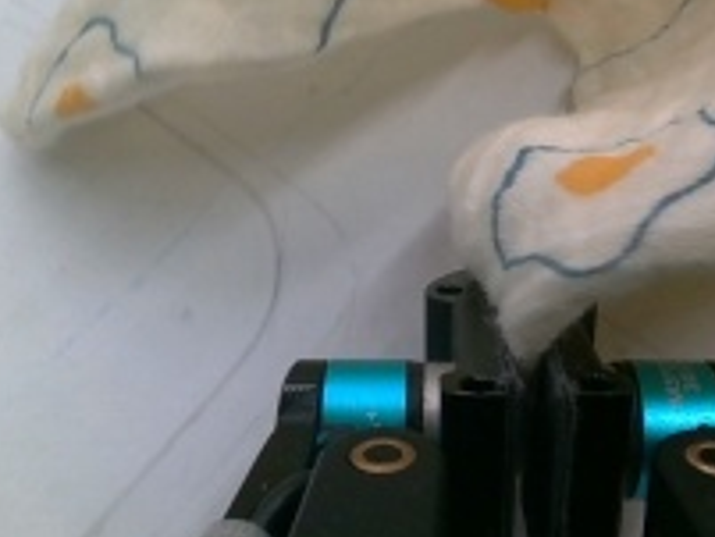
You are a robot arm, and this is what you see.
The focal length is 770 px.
closer one? pixel (x=567, y=254) / pixel (x=229, y=250)
Answer in JSON. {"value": "pixel (x=567, y=254)"}
Quick one: depth of pixel (x=16, y=396) (cm)? Answer in JSON. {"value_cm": 12.2}
how far away is pixel (x=389, y=307) from the camera in this shot
Measure in cm. Answer in JSON. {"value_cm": 12.2}
Is pixel (x=553, y=400) or pixel (x=706, y=1) the nearer one? Answer in JSON. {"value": "pixel (x=553, y=400)"}
what's the real distance pixel (x=208, y=414) to pixel (x=553, y=400)
Measure in cm. Answer in JSON. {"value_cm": 5.7}
